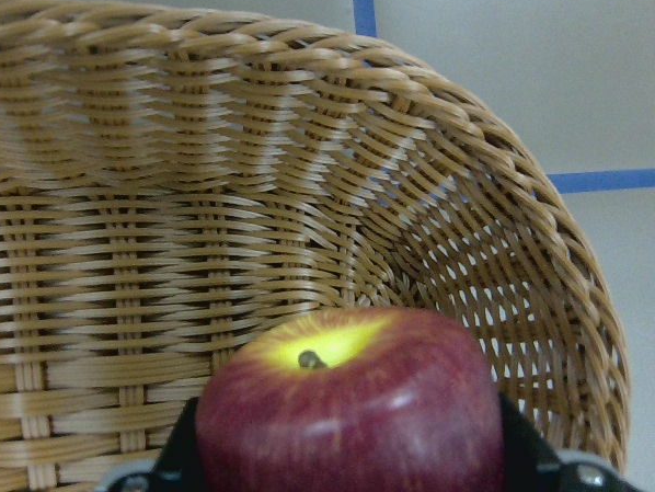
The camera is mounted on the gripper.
The TCP, moving up or down in the tool frame to center on the apple, needs to go 22 mm up.
